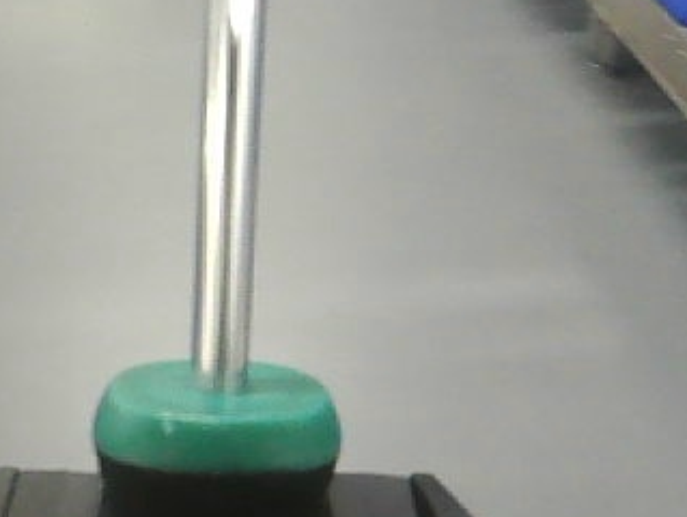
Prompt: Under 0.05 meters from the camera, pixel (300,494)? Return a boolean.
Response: false

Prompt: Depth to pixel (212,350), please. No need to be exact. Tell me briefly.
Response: About 0.1 meters from the camera.

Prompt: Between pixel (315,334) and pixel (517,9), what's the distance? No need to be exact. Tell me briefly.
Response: Around 1.3 meters.

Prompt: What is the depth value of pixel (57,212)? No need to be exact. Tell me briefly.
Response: It's roughly 2.0 meters from the lens.

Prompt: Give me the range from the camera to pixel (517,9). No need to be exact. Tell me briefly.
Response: About 2.7 meters from the camera.

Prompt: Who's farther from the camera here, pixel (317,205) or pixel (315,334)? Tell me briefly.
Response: Pixel (317,205) is further away.

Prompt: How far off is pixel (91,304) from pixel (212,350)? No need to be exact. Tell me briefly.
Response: Somewhere around 1.8 meters.

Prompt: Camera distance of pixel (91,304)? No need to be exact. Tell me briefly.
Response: Roughly 1.8 meters from the viewpoint.

